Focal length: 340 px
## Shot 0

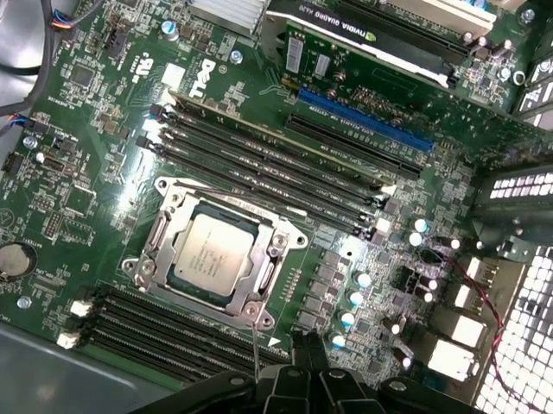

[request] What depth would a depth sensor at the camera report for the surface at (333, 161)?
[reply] 188 mm
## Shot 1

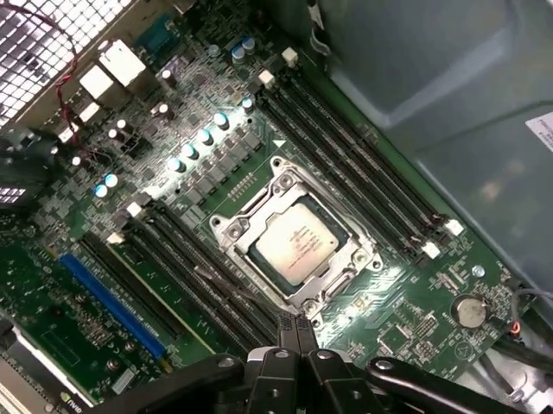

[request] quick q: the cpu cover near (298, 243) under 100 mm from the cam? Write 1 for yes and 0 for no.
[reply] 0
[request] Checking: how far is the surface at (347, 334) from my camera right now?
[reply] 230 mm
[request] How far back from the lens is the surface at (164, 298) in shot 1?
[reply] 197 mm
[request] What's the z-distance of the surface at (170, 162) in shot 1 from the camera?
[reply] 217 mm
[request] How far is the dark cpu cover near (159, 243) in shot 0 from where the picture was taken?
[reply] 208 mm
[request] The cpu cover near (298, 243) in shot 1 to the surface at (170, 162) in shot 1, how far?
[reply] 96 mm
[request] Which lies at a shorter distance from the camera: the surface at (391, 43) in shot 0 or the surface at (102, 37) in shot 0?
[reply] the surface at (391, 43) in shot 0
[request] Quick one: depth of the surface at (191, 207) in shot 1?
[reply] 226 mm
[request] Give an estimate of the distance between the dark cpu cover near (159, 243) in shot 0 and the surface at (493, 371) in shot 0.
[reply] 198 mm
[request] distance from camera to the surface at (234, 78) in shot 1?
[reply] 225 mm
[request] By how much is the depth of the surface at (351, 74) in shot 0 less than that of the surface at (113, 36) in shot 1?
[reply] 29 mm
